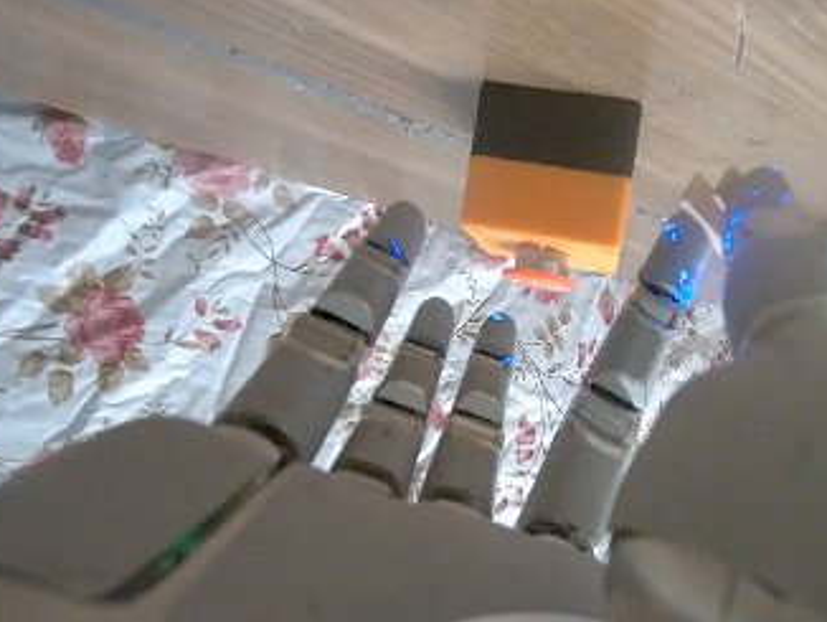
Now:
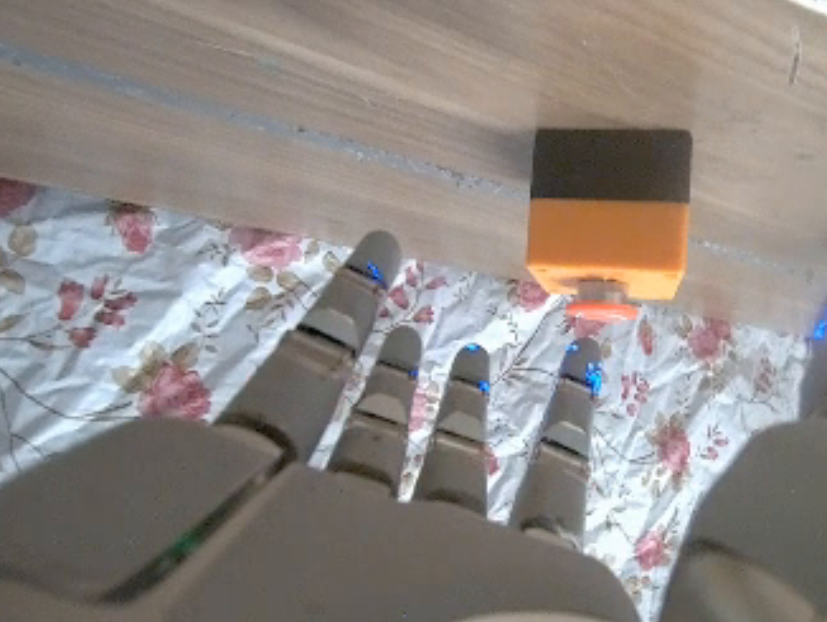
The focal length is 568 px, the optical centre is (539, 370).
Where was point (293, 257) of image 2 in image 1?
[240, 187]
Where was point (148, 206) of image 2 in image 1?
[81, 116]
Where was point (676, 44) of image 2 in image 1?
[619, 7]
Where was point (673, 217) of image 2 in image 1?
[615, 190]
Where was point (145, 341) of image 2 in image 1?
[75, 260]
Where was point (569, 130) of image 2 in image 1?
[517, 86]
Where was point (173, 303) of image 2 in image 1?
[107, 222]
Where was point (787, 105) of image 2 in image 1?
[736, 87]
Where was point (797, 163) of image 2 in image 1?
[749, 148]
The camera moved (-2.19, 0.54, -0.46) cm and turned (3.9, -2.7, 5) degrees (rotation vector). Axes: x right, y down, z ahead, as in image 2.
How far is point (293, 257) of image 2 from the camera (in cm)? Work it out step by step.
Match in image 1: (240, 187)
Lens distortion: small, but non-square pixels can throw off triangulation
Estimated depth ≈ 55.0 cm
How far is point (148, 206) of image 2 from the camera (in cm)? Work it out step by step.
Match in image 1: (81, 116)
Lens distortion: small, but non-square pixels can throw off triangulation
Estimated depth ≈ 48.9 cm
